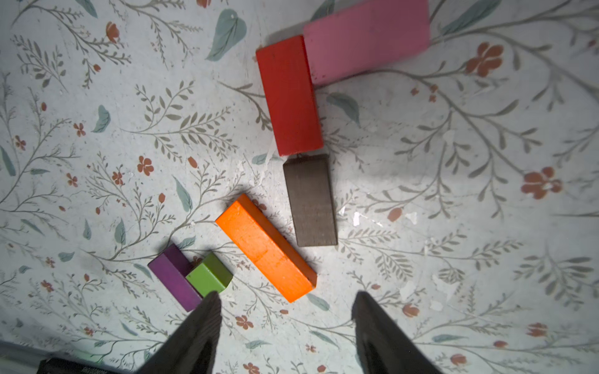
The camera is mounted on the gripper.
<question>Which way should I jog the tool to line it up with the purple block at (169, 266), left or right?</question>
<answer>In the photo, the purple block at (169, 266) is found to the left of the gripper.</answer>
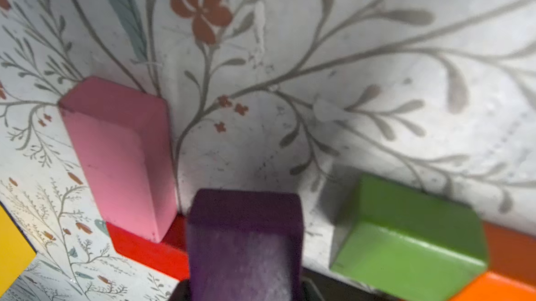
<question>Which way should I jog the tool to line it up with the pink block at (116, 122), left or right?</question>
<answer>In the photo, the pink block at (116, 122) is found to the left of the gripper.</answer>
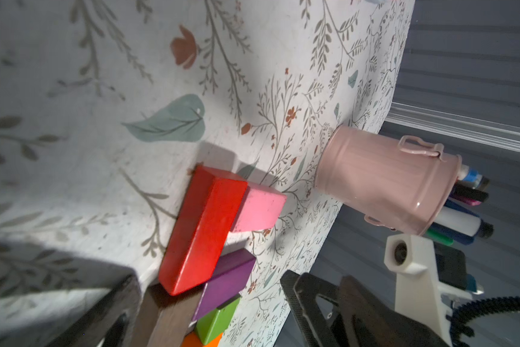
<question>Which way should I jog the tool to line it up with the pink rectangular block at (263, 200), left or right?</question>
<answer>In the photo, the pink rectangular block at (263, 200) is found to the right of the gripper.</answer>
